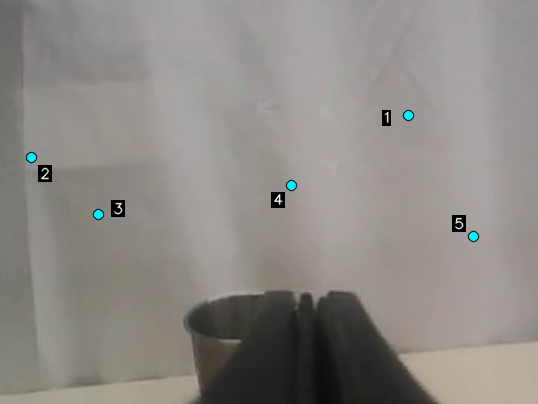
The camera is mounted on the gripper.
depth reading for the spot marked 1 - 27.2 in.
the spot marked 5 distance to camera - 28.8 in.
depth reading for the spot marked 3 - 26.7 in.
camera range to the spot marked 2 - 25.9 in.
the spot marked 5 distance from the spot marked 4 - 7.6 in.
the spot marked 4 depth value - 27.3 in.
